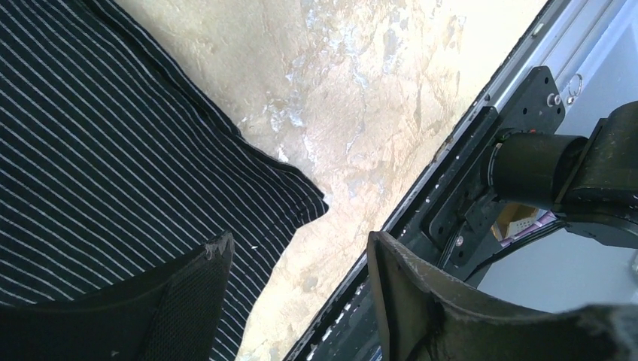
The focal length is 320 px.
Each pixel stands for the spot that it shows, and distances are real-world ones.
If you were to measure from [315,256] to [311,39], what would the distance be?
148mm

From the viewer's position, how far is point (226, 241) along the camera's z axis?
5.31 inches

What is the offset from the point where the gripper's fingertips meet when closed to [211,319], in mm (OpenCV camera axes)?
(-33, 24, -32)

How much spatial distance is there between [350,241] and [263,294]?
7.5 centimetres

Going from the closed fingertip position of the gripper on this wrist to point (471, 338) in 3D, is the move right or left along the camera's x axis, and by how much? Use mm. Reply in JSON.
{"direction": "right", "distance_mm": 34}

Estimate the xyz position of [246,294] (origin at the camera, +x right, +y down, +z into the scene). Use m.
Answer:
(-0.050, 0.072, 0.210)

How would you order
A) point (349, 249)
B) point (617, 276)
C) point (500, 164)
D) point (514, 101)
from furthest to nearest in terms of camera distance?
1. point (617, 276)
2. point (514, 101)
3. point (500, 164)
4. point (349, 249)

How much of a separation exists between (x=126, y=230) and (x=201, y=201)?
40mm

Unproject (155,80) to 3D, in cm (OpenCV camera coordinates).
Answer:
(-8.3, -5.1, 15.9)

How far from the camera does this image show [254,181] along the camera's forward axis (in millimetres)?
195

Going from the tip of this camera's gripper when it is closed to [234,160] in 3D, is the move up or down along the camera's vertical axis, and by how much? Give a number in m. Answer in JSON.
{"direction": "up", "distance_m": 0.038}

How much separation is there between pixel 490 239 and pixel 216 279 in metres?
0.289

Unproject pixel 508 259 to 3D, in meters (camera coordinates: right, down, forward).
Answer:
(0.198, 0.081, 0.343)

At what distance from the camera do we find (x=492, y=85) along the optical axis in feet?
0.959

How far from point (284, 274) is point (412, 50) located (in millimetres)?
189

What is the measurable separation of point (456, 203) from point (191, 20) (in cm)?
23.9

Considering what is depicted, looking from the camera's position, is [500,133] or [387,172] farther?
[500,133]

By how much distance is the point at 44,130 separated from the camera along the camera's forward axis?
0.476ft

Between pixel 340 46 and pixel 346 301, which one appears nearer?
pixel 340 46

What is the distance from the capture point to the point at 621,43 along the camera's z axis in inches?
14.52

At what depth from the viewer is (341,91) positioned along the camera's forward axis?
0.220 m

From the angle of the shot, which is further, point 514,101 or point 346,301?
point 514,101

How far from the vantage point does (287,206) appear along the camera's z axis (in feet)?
0.683

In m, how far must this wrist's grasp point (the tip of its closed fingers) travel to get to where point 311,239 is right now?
0.085

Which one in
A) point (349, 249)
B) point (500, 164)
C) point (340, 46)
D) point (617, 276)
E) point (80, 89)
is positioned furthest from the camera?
point (617, 276)

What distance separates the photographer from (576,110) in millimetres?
353

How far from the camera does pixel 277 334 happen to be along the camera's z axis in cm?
23.4
